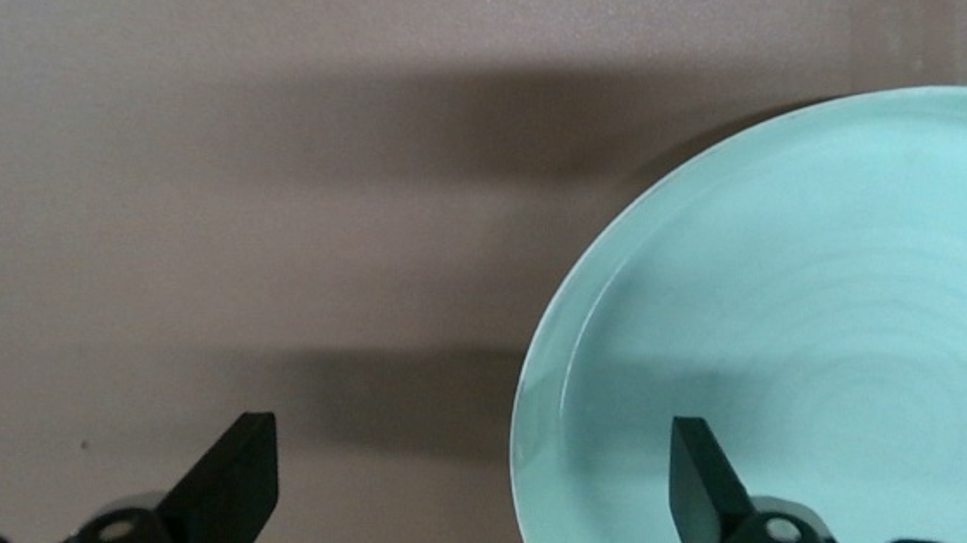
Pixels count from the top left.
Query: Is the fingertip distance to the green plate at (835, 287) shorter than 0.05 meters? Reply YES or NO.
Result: NO
